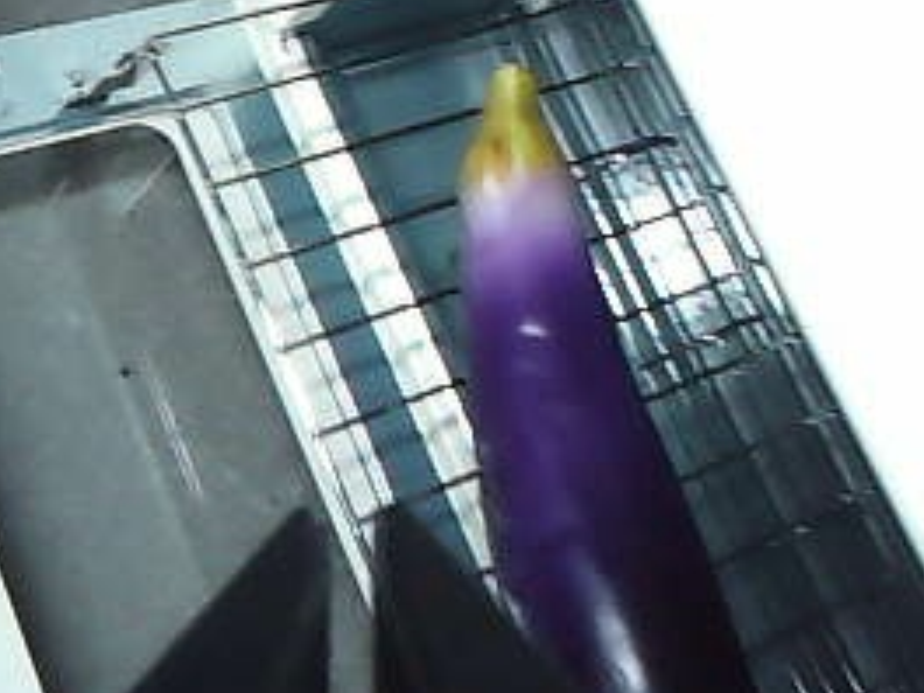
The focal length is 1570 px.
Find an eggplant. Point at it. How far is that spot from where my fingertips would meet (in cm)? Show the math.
Where the fingertips would meet: pixel (355, 556), depth ≈ 12.3 cm
Eggplant: pixel (607, 575), depth ≈ 36.1 cm
Ahead = object depth − fingertip depth = 36.1 − 12.3 = 23.8 cm
Right of the fingertips ≈ 6.0 cm
Down from the fingertips ≈ 6.2 cm
Total distance = √(ahead² + right² + down²) = √(23.8² + 6.0² + 6.2²) = 25.3 cm
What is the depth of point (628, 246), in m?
0.507
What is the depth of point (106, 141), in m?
0.476
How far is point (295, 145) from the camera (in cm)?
47.1
